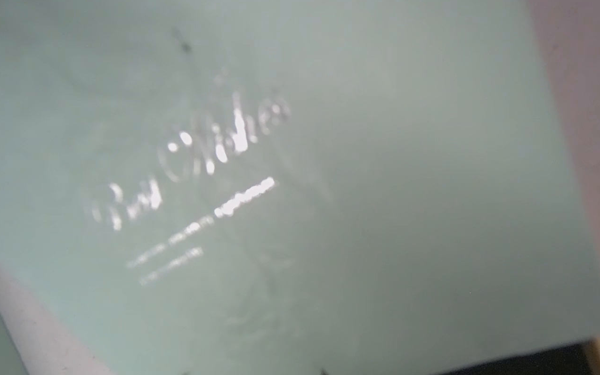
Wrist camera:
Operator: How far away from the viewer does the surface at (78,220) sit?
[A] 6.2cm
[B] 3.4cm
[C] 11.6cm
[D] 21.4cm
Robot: [A]
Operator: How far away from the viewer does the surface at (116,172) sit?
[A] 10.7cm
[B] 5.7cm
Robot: [B]
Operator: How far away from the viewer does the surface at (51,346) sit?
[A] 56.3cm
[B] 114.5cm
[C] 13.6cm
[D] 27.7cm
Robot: [C]
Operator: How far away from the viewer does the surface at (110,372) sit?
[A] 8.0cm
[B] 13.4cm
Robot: [B]
